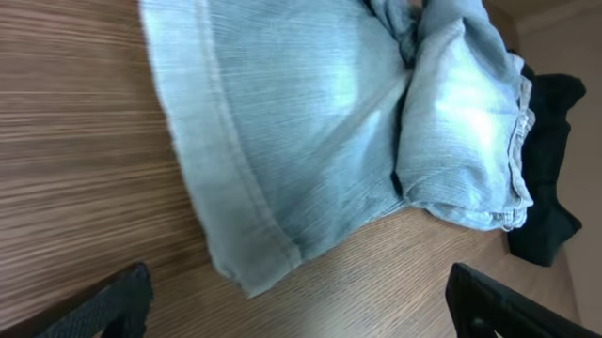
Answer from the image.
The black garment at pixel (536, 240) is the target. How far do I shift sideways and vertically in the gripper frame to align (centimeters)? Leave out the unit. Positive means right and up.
[31.5, -19.1]

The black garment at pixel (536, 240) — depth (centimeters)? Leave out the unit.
40.5

